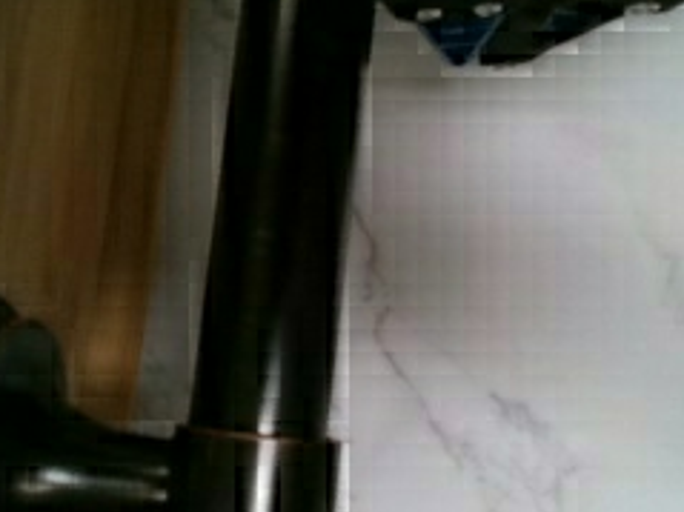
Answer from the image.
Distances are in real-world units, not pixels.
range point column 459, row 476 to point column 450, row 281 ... 0.045 m
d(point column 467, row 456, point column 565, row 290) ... 0.045 m
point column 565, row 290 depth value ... 0.210 m
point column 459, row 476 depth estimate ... 0.205 m
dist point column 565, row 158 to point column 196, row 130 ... 0.090 m
